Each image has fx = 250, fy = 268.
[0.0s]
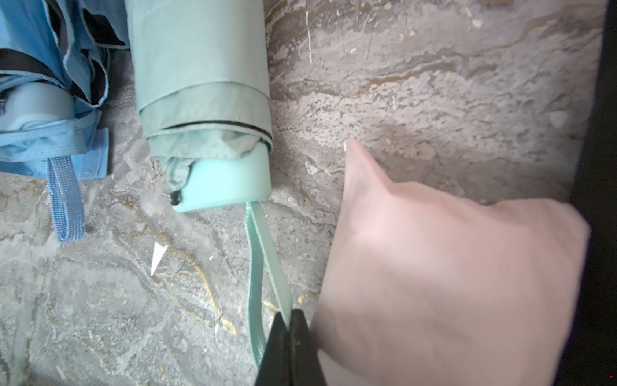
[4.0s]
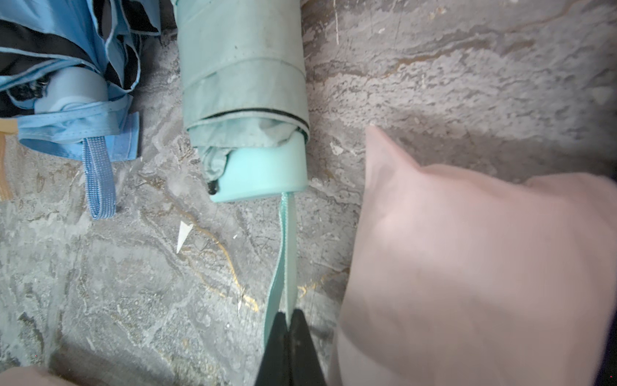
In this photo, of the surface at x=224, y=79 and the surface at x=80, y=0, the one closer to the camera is the surface at x=224, y=79.
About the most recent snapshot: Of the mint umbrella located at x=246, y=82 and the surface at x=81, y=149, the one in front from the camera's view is the mint umbrella located at x=246, y=82.
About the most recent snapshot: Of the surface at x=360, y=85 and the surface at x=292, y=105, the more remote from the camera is the surface at x=360, y=85.
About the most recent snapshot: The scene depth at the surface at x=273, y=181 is 92 millimetres.
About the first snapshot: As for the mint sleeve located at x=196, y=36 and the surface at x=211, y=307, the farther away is the surface at x=211, y=307.
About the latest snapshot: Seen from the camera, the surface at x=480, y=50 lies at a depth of 108 millimetres.
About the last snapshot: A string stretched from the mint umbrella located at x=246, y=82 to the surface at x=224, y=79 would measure 10 millimetres.
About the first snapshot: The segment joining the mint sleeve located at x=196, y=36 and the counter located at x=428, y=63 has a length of 100 millimetres.
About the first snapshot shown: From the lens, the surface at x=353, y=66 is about 120 millimetres away.
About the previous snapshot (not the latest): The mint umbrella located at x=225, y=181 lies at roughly 90 millimetres from the camera.
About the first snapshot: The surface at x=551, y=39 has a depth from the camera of 101 millimetres.
